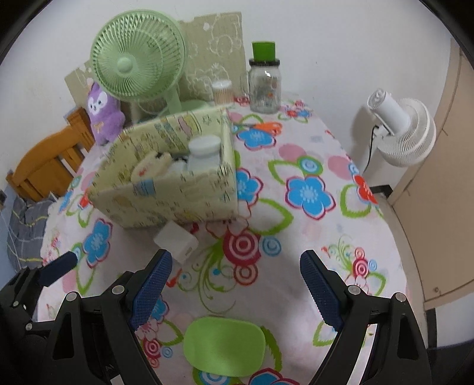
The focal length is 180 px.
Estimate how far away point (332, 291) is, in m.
0.07
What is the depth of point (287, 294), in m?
0.19
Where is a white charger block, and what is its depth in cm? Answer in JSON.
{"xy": [173, 238], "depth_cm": 22.0}
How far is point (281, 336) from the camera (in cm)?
16.0
